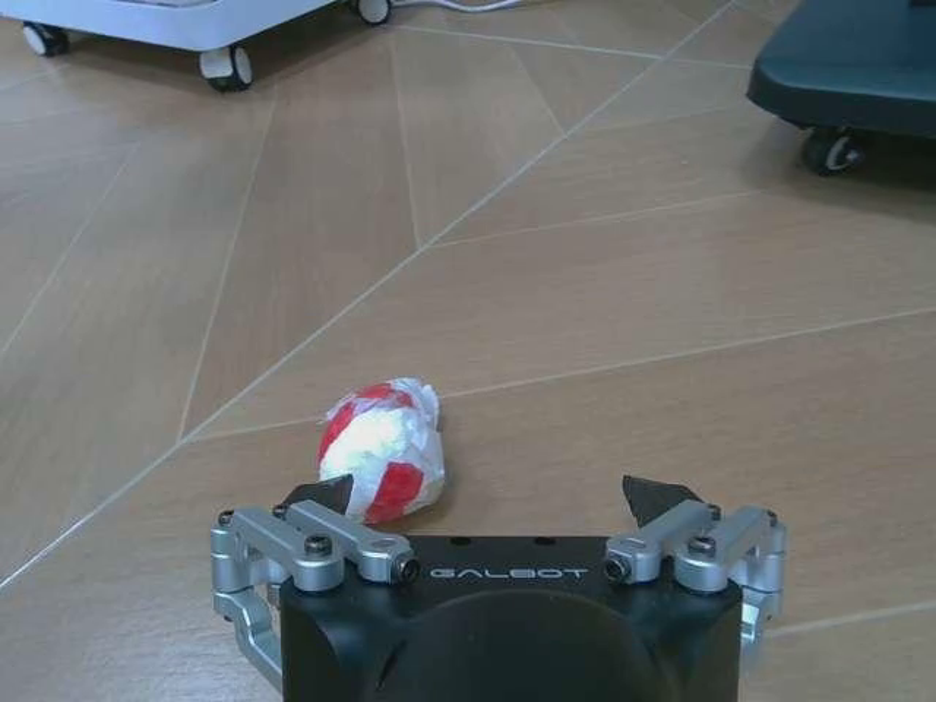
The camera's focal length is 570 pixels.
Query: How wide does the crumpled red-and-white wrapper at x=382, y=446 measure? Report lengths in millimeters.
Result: It's about 53 millimeters across.
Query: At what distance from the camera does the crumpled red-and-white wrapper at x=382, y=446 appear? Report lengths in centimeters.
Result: Depth: 22.9 centimeters.
